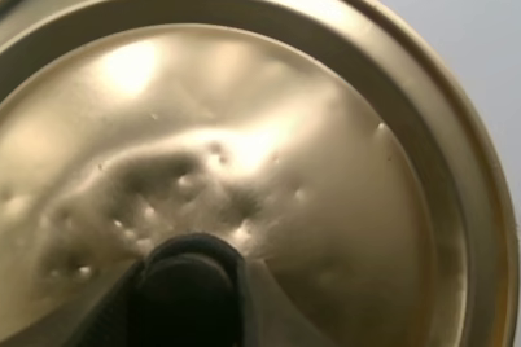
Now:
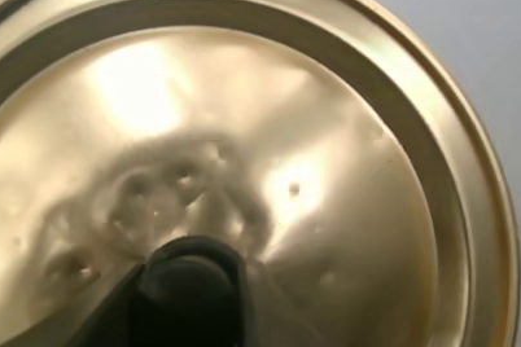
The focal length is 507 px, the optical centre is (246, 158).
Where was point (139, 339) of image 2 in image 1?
on the gripper
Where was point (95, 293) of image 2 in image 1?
on the gripper
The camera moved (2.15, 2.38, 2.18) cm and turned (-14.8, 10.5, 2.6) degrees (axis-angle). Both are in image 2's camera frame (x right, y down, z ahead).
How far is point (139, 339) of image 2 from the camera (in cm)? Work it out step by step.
Same point in image 1: it moves with the camera, so can't triangulate
Estimated depth ≈ 11.7 cm
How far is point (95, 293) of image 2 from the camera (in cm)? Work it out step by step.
Same point in image 1: it moves with the camera, so can't triangulate
Estimated depth ≈ 10.5 cm
